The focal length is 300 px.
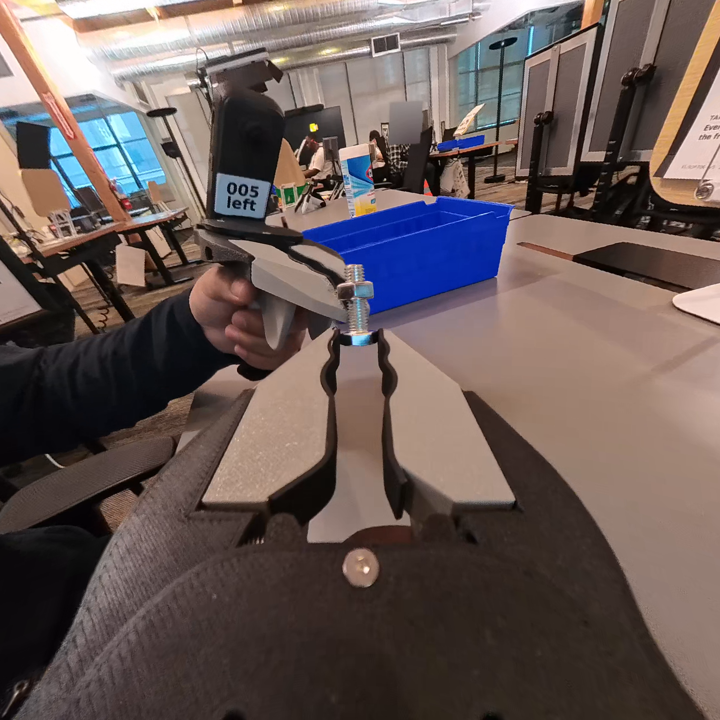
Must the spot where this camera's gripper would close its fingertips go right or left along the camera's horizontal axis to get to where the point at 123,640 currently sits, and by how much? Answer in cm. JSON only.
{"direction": "left", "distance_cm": 3.3}

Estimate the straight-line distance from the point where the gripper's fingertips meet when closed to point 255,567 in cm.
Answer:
11.5

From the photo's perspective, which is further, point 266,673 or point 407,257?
point 407,257

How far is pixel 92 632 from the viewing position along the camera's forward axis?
4.6 cm

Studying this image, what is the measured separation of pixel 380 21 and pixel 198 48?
2.938 metres

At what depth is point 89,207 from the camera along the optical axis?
13.563ft

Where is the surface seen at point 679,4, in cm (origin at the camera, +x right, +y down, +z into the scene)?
(56.8, -63.3, 53.7)

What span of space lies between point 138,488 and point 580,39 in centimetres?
160.7

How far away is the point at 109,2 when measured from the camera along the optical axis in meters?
2.998

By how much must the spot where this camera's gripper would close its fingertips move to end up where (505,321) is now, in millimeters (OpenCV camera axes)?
(180, -33, 221)

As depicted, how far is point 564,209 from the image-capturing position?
2.678 metres

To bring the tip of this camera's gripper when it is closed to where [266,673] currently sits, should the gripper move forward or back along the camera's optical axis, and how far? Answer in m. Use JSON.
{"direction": "back", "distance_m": 0.113}

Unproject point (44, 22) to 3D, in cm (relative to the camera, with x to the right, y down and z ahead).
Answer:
(-394.3, -421.5, 377.4)

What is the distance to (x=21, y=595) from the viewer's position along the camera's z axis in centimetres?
24.0

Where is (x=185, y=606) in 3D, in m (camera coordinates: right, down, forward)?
(-0.026, 0.037, 0.045)

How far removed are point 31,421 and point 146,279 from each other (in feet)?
15.972

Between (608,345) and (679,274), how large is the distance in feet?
0.673

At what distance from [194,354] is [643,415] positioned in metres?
0.377

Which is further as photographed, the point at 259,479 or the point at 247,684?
the point at 259,479

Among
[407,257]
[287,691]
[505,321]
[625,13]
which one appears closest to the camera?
[287,691]

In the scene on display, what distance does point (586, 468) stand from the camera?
0.674ft

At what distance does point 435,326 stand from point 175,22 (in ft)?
22.338

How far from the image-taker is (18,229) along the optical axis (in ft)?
4.774

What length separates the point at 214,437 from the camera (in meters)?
0.078

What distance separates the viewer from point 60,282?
1673 mm

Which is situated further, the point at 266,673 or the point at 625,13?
the point at 625,13

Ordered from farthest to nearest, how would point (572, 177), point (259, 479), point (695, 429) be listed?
point (572, 177) > point (695, 429) > point (259, 479)
